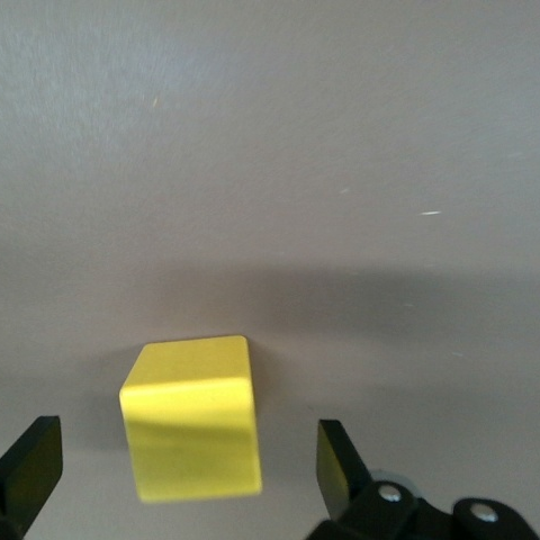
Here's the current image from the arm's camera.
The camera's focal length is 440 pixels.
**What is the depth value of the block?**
Around 15.3 cm

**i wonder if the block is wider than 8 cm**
No

